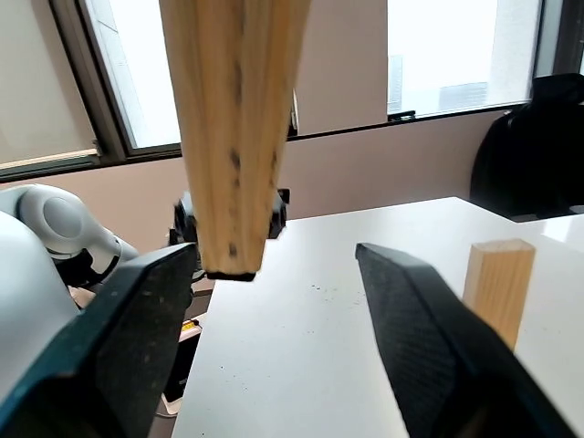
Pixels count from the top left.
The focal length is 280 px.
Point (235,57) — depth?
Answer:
Its depth is about 101 millimetres.
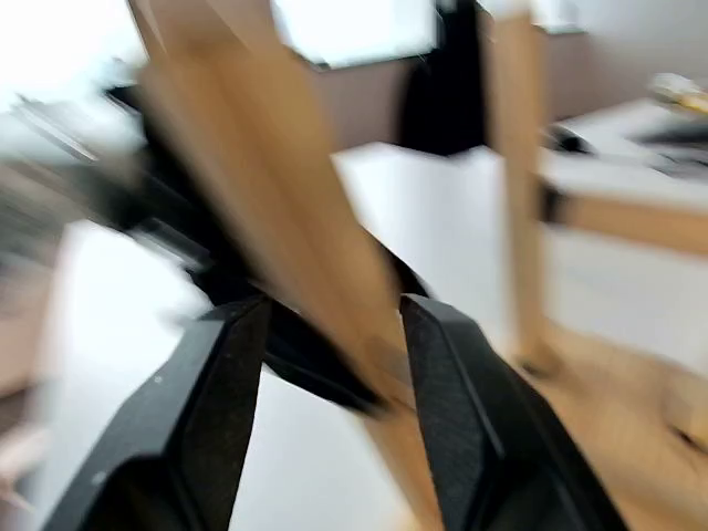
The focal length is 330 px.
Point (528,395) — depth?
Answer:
Its depth is about 60 millimetres.
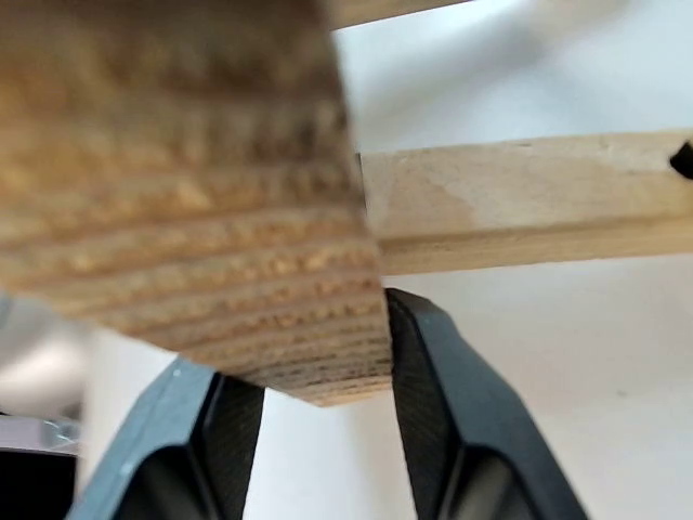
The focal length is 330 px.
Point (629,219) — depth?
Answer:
Its depth is about 87 millimetres.
